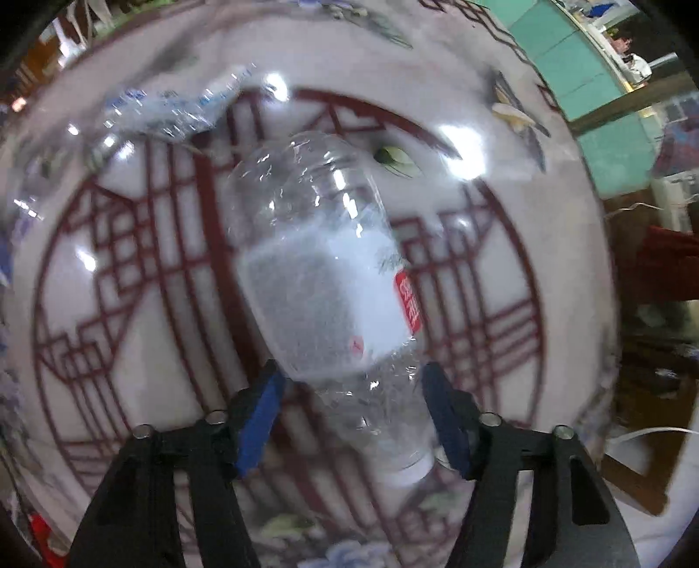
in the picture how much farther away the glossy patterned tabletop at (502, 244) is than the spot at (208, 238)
0.047 metres
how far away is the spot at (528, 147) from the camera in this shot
0.208 metres
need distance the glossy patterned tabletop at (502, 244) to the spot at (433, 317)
0.090 metres
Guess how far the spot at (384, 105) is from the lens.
0.172 metres
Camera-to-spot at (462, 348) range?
0.182 metres
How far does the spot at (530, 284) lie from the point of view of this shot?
0.200 metres
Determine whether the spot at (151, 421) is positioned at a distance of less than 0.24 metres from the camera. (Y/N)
Y
